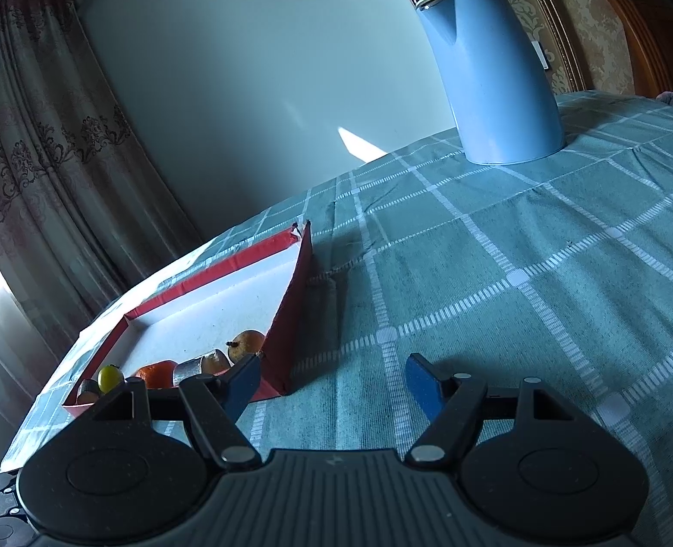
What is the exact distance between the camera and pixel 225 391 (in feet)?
0.33

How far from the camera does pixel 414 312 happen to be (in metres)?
0.20

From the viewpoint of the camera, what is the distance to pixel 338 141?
1.02 metres

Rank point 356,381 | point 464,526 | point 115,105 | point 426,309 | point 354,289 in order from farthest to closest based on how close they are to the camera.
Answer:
1. point 115,105
2. point 354,289
3. point 426,309
4. point 356,381
5. point 464,526

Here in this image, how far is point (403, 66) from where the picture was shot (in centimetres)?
82.0

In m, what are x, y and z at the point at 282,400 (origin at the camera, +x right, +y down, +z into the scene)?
(-0.034, 0.079, 0.189)

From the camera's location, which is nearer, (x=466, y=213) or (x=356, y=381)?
(x=356, y=381)

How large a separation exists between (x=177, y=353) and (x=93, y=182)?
3.544 ft

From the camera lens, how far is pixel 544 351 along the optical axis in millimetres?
129

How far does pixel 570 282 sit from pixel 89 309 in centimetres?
121.8

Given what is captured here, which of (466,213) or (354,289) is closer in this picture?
(354,289)

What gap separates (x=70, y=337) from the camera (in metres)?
0.82

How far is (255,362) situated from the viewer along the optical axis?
126 millimetres

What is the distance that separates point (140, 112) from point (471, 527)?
1557mm

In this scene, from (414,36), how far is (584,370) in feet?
3.27

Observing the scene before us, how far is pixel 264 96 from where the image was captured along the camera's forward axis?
3.212 ft

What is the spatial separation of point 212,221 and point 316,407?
1298 millimetres

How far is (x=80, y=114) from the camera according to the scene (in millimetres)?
899

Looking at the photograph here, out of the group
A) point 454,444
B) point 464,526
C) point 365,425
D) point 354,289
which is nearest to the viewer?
point 464,526

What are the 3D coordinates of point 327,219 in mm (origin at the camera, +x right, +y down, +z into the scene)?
(-11, -69, 415)

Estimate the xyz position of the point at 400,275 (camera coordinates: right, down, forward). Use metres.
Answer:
(0.048, 0.001, 0.240)

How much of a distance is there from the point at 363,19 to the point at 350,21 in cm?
4.0

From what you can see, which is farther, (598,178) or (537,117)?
(537,117)
